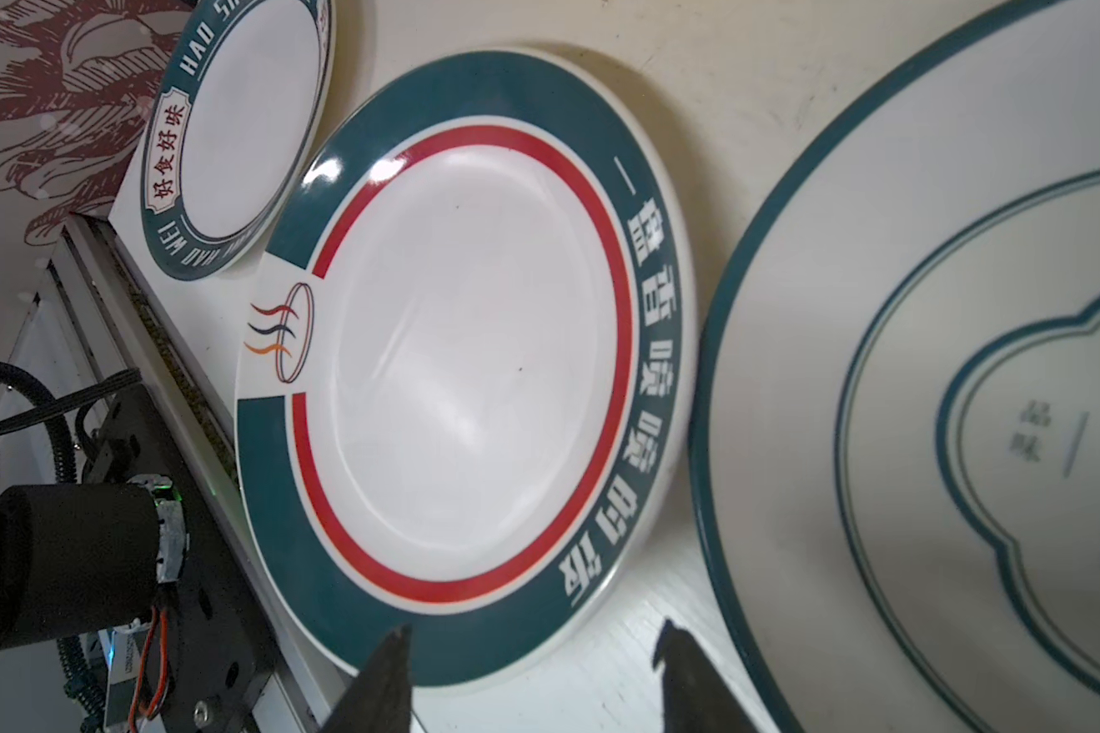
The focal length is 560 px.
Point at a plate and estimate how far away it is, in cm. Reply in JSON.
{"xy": [469, 374], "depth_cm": 20.4}
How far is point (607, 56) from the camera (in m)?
0.195
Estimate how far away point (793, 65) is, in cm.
15.9
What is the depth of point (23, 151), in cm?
42.4
